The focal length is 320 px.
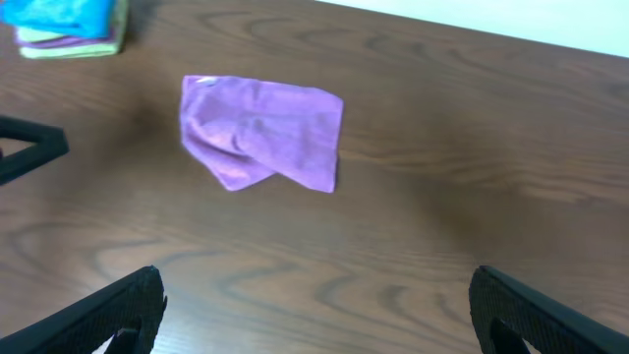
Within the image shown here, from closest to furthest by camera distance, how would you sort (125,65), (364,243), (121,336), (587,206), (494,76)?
1. (121,336)
2. (364,243)
3. (587,206)
4. (125,65)
5. (494,76)

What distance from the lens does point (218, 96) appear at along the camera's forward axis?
54.2cm

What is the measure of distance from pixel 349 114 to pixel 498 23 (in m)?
0.39

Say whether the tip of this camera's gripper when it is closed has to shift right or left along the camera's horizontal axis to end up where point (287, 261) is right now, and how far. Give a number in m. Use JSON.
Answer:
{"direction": "left", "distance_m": 0.034}

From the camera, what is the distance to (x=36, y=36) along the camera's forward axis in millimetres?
508

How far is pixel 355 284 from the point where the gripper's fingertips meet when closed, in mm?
379

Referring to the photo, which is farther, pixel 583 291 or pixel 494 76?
pixel 494 76

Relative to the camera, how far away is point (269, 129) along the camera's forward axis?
19.47 inches

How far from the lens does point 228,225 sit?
1.546 feet

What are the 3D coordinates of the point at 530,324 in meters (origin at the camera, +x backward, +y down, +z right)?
(-0.066, 0.031, 0.046)

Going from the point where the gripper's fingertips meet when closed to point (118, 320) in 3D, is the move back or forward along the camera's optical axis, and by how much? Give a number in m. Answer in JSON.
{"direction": "back", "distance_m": 0.017}

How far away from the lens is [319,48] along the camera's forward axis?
60.9cm

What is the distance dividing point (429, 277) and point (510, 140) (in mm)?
291

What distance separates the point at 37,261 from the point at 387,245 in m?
0.49

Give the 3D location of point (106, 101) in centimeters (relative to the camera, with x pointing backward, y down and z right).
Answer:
(-53.9, -12.6, -34.9)

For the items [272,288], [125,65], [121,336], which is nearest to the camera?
[121,336]

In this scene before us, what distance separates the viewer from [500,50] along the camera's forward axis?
2.078 feet

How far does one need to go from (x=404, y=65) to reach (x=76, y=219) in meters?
0.60

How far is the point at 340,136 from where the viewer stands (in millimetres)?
539

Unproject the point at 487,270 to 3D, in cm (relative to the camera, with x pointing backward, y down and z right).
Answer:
(-8.5, 2.6, 4.7)

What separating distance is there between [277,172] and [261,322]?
0.22 metres

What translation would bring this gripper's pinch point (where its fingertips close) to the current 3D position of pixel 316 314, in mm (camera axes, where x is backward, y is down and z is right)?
(-337, 153, 7)

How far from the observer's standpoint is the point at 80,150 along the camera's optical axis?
50.2 cm

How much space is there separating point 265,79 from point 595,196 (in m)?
0.59

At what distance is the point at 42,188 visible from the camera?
47.6 cm

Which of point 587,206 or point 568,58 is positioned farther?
point 568,58

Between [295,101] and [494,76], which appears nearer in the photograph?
[295,101]
